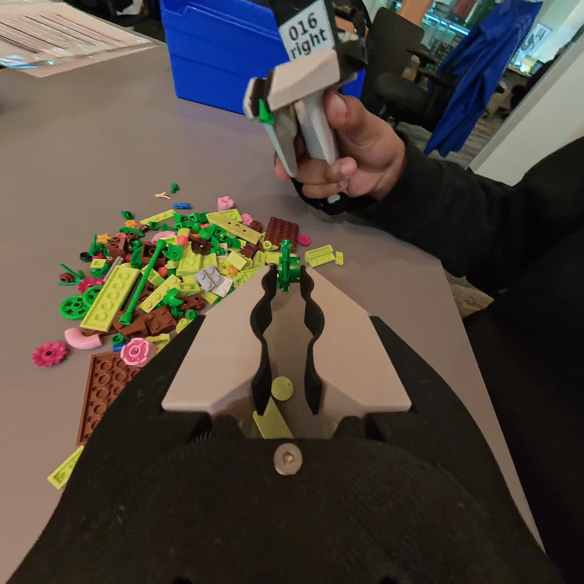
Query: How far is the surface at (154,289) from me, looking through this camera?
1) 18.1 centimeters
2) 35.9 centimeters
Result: 1
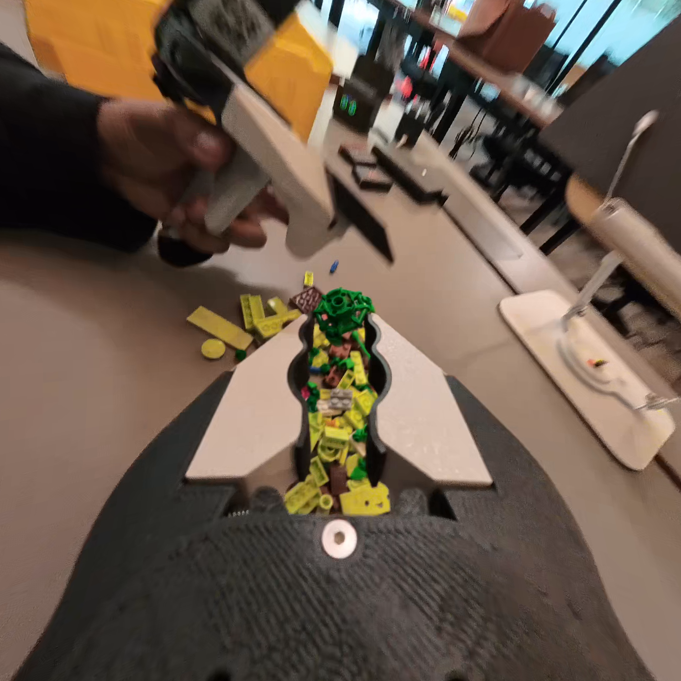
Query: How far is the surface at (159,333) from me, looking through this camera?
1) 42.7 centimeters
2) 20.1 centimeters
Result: 2
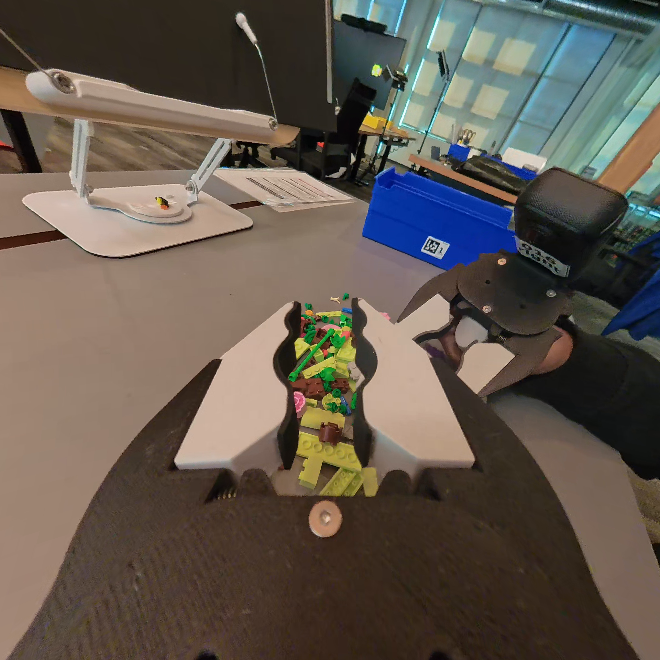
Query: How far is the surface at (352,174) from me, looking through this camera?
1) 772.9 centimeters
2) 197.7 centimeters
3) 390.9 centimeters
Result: 3
